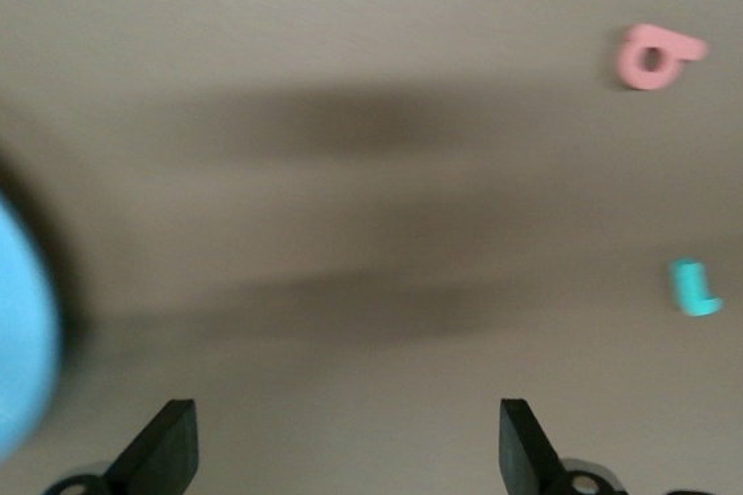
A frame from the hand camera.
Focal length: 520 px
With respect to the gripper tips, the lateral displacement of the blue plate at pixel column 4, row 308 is 158 mm left.
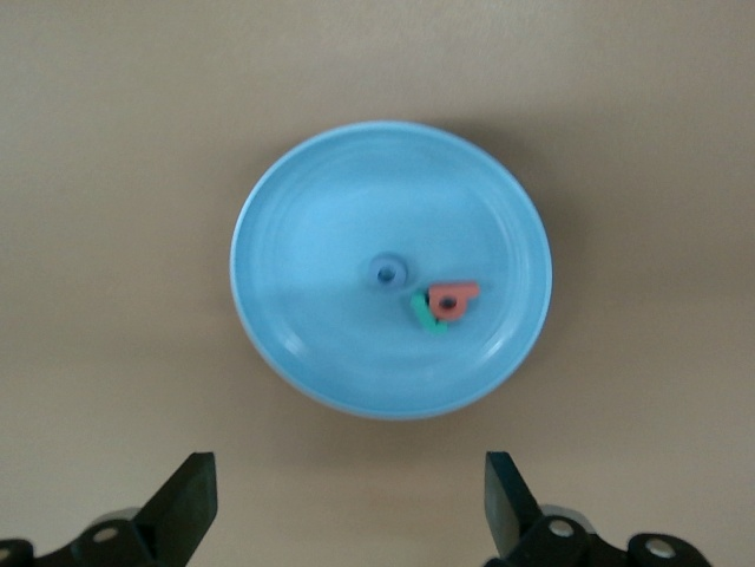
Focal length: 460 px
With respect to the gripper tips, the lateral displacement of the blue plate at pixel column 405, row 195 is 24 mm right.
